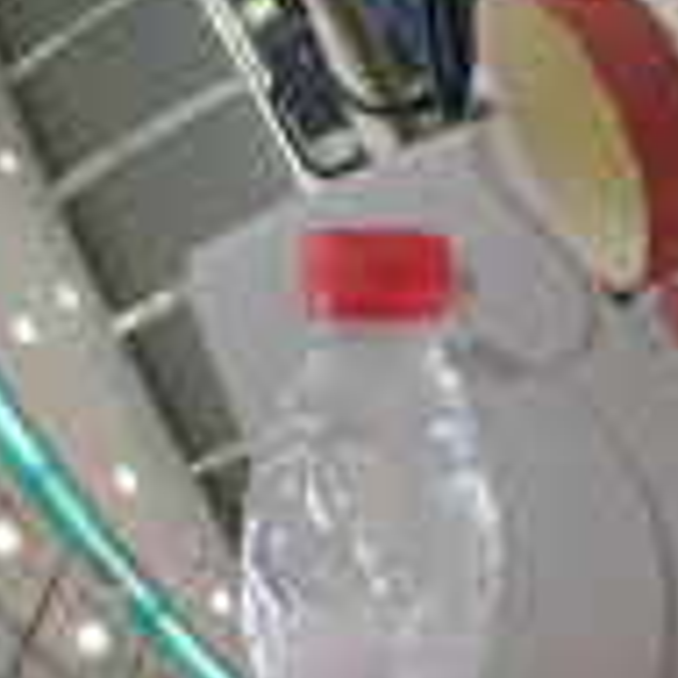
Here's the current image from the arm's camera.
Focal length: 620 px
Input: Find the distance between the bottle @ [381, 595] and the camera. I need it in cm.
Output: Approximately 10 centimetres.
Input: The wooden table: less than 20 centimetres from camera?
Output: I can't find the wooden table in this picture.
Input: Give the pixel coordinates of a red cap.
Output: [381, 289]
